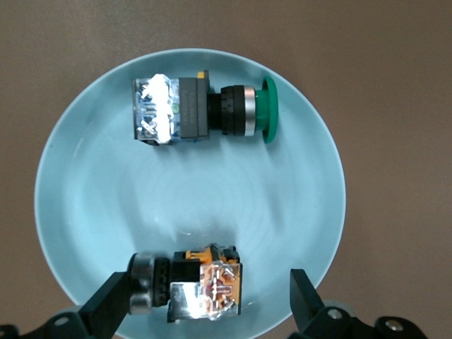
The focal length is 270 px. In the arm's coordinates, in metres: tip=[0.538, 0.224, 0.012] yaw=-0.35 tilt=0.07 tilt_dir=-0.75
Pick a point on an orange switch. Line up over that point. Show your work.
Orange switch: at (200, 282)
Where the gripper would land: (211, 276)
Error right in the image ≈ -0.006 m
Error up in the image ≈ 0.001 m
Image right, in the arm's axes = (cos(yaw), sin(yaw)) = (cos(-0.35), sin(-0.35)) = (0.939, -0.343)
Image up, in the arm's axes = (-sin(yaw), cos(yaw)) = (0.343, 0.939)
Move = error right * image right + error up * image up = -0.006 * (0.939, -0.343) + 0.001 * (0.343, 0.939) = (-0.005, 0.003) m
New position = tip + move = (0.538, 0.224) + (-0.005, 0.003) = (0.533, 0.227) m
Length of the move = sqrt((-0.005)^2 + 0.003^2) = 0.006 m
Lined up before moving (within 0.02 m)? 0.006 < 0.02, so yes
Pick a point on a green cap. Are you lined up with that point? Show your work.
Green cap: at (270, 110)
Where the gripper would land: (211, 276)
Error right in the image ≈ 0.034 m
Error up in the image ≈ 0.096 m
Image right, in the arm's axes = (cos(yaw), sin(yaw)) = (cos(-0.35), sin(-0.35)) = (0.939, -0.343)
Image up, in the arm's axes = (-sin(yaw), cos(yaw)) = (0.343, 0.939)
Move = error right * image right + error up * image up = 0.034 * (0.939, -0.343) + 0.096 * (0.343, 0.939) = (0.065, 0.078) m
New position = tip + move = (0.538, 0.224) + (0.065, 0.078) = (0.603, 0.302) m
Length of the move = sqrt(0.065^2 + 0.078^2) = 0.102 m
Lined up (within 0.02 m)? 0.102 >= 0.02, so no
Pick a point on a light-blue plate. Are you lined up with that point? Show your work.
Light-blue plate: at (70, 176)
Where the gripper would land: (211, 276)
Error right in the image ≈ -0.086 m
Error up in the image ≈ 0.060 m
Image right, in the arm's axes = (cos(yaw), sin(yaw)) = (cos(-0.35), sin(-0.35)) = (0.939, -0.343)
Image up, in the arm's axes = (-sin(yaw), cos(yaw)) = (0.343, 0.939)
Move = error right * image right + error up * image up = -0.086 * (0.939, -0.343) + 0.060 * (0.343, 0.939) = (-0.060, 0.086) m
New position = tip + move = (0.538, 0.224) + (-0.060, 0.086) = (0.478, 0.310) m
Length of the move = sqrt((-0.060)^2 + 0.086^2) = 0.105 m
Lined up (within 0.02 m)? 0.105 >= 0.02, so no
